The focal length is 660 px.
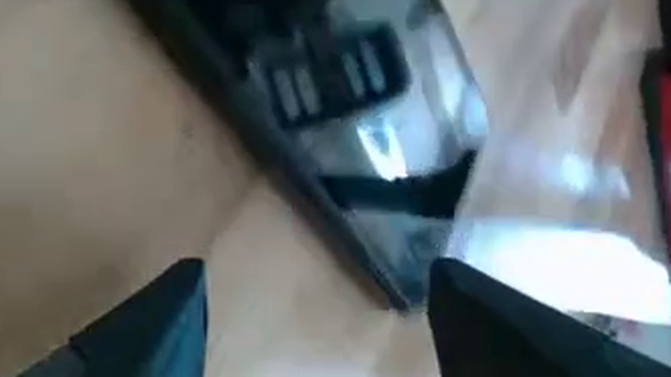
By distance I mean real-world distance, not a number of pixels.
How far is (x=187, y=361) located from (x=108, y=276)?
0.095 ft

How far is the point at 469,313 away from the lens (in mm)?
92

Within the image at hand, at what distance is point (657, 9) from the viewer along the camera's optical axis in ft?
1.544

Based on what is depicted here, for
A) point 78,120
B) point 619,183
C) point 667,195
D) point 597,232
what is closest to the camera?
point 78,120

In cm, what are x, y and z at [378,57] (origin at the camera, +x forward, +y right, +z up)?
(16.1, 1.0, 3.2)

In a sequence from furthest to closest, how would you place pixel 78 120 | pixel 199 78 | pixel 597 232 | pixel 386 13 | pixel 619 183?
pixel 619 183, pixel 597 232, pixel 386 13, pixel 199 78, pixel 78 120

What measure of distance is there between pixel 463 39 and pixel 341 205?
0.093m

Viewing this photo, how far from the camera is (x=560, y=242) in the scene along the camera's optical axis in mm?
308

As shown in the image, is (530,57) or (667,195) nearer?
(530,57)

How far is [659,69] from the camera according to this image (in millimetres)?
438

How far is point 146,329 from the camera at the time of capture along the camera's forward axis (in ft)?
0.246

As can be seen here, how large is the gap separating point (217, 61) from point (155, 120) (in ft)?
0.052

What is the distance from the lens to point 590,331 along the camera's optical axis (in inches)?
3.17

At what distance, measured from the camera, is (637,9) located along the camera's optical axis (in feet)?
1.384

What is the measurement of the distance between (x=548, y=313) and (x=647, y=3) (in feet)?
1.369

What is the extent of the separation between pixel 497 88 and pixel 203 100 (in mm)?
145

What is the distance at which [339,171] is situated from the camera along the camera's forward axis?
0.493 ft

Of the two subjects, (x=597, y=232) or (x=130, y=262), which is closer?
(x=130, y=262)

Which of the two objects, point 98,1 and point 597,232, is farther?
point 597,232

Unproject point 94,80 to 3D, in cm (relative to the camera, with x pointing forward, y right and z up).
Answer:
(10.4, -3.9, 1.8)

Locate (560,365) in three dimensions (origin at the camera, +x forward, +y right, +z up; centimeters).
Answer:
(7.2, 2.3, -1.9)

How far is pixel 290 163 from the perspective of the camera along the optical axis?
13.8 cm
